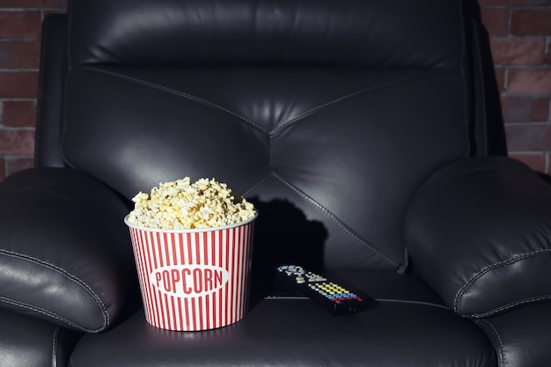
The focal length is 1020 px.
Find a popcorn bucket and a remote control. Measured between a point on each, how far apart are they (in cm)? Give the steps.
Popcorn bucket: at (194, 275), depth ~ 146.4 cm
Remote control: at (319, 289), depth ~ 154.9 cm
Difference in the image plane ~ 18.6 cm
Depth difference = 154.9 - 146.4 = 8.5 cm
Straight-line distance = sqrt(difference in the image plane**2 + depth difference**2) = sqrt(18.6**2 + 8.5**2) = 20.5 cm
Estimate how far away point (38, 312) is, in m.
1.43
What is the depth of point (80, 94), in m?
1.84
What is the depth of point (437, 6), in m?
1.92
